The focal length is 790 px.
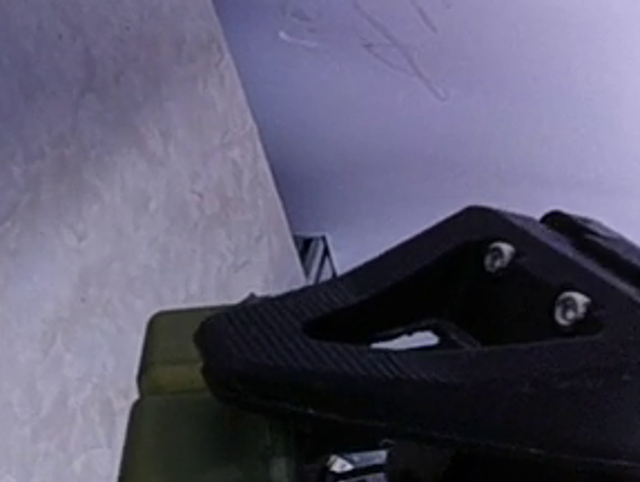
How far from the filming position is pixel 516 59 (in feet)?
2.169

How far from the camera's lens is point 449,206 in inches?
29.07

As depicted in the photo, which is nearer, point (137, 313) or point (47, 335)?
point (47, 335)

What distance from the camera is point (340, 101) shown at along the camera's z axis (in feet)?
2.294

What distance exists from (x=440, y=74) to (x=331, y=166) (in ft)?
0.440

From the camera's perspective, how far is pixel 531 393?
11.3 cm

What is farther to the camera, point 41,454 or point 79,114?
point 79,114

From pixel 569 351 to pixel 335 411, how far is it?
0.038 metres

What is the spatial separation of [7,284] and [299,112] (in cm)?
45.2

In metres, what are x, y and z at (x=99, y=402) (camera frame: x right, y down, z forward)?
(-0.098, 0.074, 0.340)

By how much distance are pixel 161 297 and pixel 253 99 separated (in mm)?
330

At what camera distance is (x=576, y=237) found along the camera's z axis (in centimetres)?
16.1

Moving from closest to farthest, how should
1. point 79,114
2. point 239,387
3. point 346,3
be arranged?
point 239,387
point 79,114
point 346,3

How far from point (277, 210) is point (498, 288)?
0.505 meters

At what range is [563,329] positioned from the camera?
13.5 cm

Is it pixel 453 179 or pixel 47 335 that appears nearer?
pixel 47 335

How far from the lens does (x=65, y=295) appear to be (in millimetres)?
328

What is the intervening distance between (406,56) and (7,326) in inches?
18.69

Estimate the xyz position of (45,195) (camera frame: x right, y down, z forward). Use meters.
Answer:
(-0.118, -0.019, 0.326)

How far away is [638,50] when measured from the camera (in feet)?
2.103

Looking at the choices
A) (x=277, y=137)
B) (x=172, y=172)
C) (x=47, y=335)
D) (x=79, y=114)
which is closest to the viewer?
(x=47, y=335)

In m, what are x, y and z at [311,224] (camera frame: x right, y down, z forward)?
(-0.009, -0.016, 0.763)

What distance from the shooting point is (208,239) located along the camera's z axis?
49.4 cm
